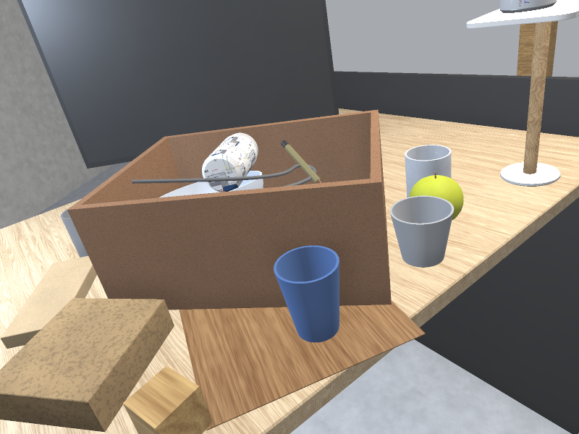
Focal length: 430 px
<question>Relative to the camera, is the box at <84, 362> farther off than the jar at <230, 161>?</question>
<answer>no</answer>
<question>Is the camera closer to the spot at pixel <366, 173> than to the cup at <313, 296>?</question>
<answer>no</answer>
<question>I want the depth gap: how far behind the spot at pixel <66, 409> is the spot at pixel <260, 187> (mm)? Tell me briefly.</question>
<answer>Just about 210 millimetres.</answer>
